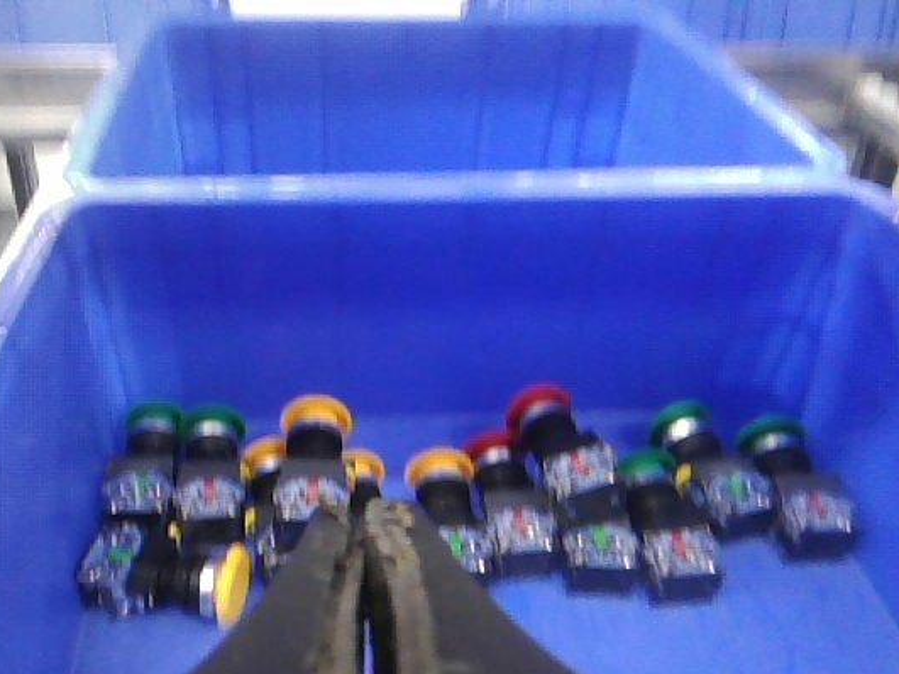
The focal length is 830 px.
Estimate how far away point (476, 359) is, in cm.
49.2
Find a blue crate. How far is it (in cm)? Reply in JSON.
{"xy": [603, 88], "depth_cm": 72.4}
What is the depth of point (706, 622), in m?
0.41
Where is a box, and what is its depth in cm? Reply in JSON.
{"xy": [412, 300], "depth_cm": 46.3}
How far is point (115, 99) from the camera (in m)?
0.53
